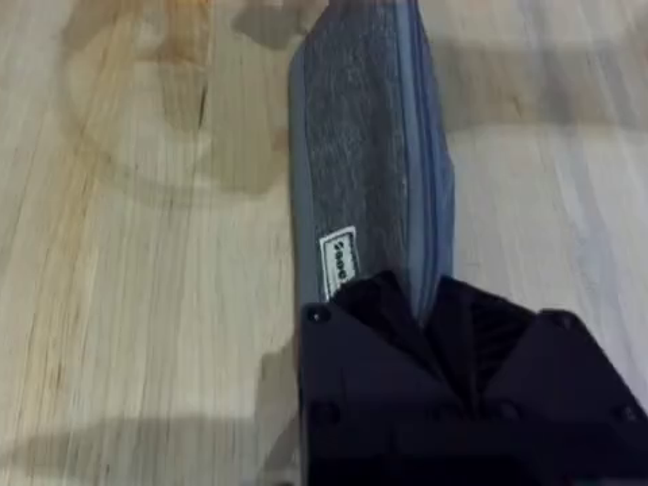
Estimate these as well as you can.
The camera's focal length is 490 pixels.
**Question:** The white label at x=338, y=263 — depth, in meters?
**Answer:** That's 0.221 m.

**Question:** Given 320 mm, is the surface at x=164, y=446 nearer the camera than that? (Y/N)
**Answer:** Y.

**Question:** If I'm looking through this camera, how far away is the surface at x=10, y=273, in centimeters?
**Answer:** About 24.3 cm from the camera.

